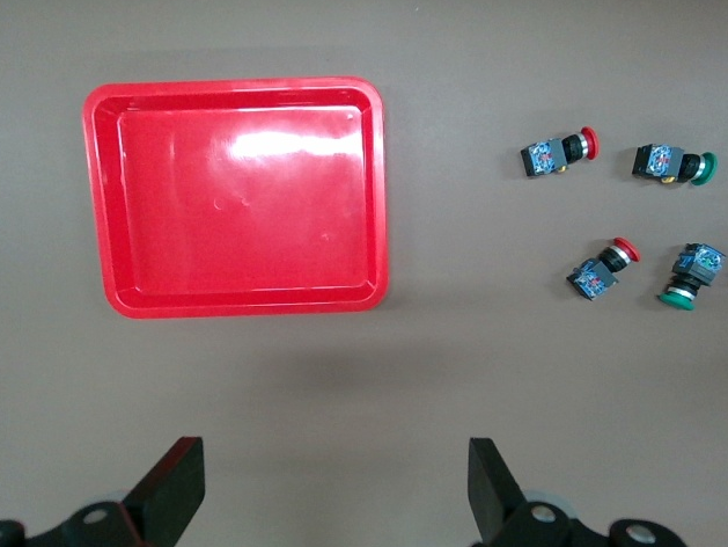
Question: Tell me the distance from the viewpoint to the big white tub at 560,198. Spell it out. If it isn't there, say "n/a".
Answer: n/a

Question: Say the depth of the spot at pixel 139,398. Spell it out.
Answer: Fifty-seven centimetres.

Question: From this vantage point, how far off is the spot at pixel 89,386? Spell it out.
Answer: Fifty-seven centimetres.

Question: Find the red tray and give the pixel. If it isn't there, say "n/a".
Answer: 241,191

